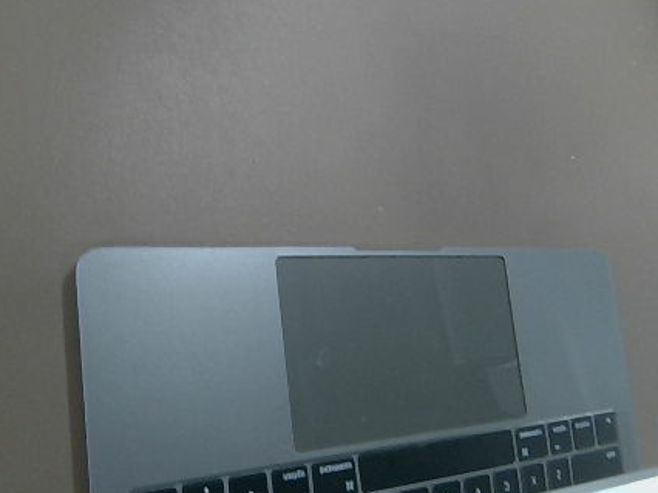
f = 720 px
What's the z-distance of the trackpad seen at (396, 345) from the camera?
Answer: about 33.7 cm
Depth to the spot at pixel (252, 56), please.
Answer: about 33.9 cm
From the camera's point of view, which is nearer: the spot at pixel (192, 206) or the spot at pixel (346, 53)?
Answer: the spot at pixel (192, 206)
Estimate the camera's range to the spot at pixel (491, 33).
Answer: about 42.5 cm
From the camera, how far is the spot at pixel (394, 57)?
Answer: about 38.3 cm
